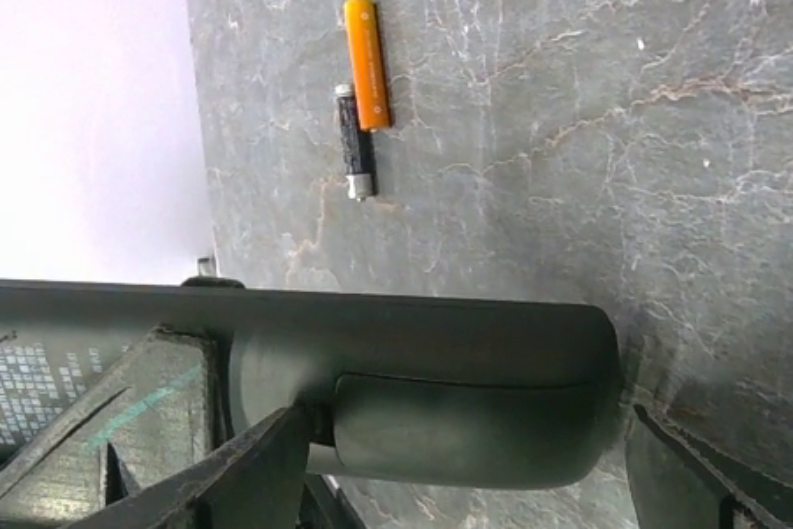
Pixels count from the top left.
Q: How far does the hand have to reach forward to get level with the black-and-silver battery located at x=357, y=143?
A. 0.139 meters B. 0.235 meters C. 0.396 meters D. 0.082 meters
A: A. 0.139 meters
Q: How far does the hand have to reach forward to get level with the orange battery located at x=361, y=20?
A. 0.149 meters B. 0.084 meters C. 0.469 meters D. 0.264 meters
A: A. 0.149 meters
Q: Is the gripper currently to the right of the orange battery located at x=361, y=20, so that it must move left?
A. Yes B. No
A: A. Yes
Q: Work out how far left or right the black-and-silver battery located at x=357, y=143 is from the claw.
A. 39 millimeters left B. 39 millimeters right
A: A. 39 millimeters left
